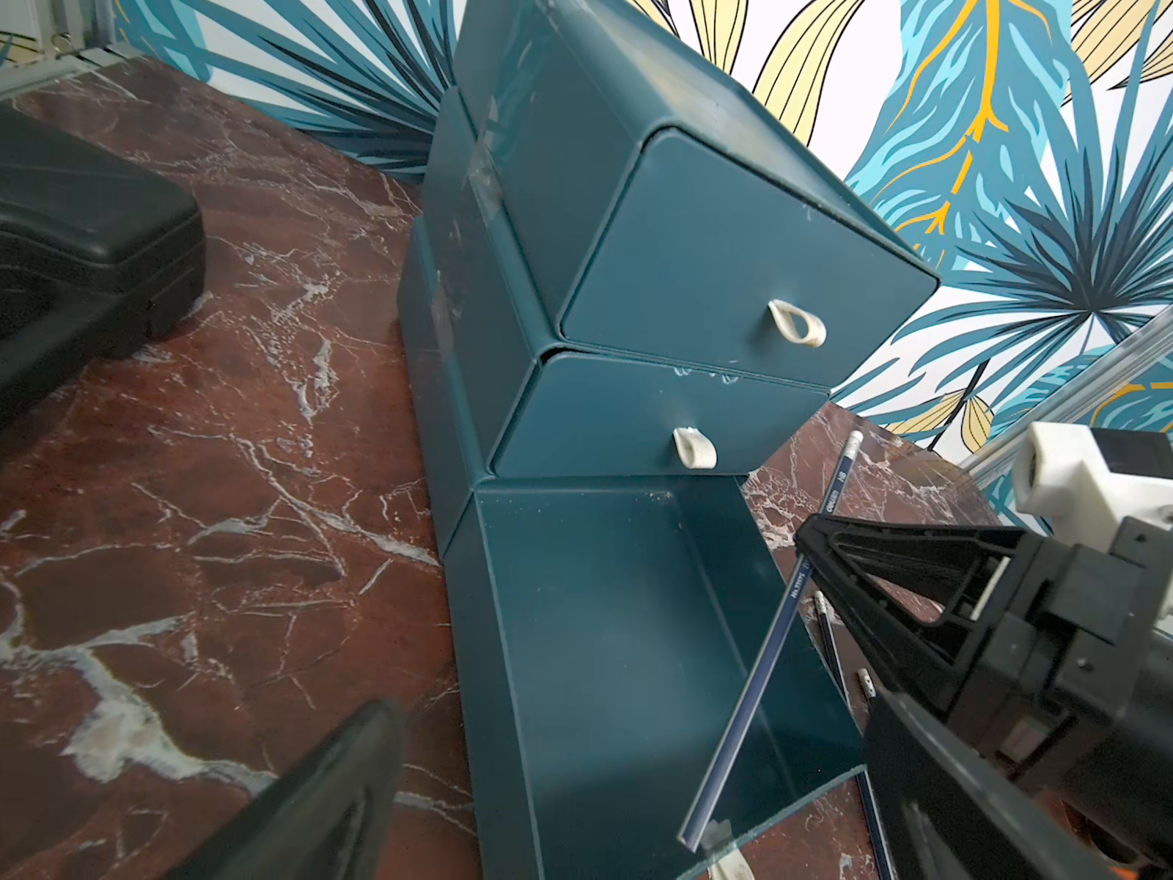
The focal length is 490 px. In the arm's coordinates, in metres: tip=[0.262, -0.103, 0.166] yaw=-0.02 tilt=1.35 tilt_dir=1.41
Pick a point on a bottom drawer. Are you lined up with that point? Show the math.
Bottom drawer: at (613, 584)
Going straight down, the gripper lands at: (412, 868)
Error right in the image ≈ 0.076 m
Error up in the image ≈ 0.135 m
Image right, in the arm's axes = (cos(yaw), sin(yaw)) = (cos(-0.02), sin(-0.02)) = (1.000, -0.020)
Image up, in the arm's axes = (-sin(yaw), cos(yaw)) = (0.020, 1.000)
Move = error right × image right + error up × image up = 0.076 × (1.000, -0.020) + 0.135 × (0.020, 1.000) = (0.079, 0.133) m
Goal = tip + move = (0.262, -0.103) + (0.079, 0.133) = (0.341, 0.030) m
Distance to move = √(0.079² + 0.133²) = 0.155 m
Lined up (within 0.02 m)? 0.155 ≥ 0.02, so no
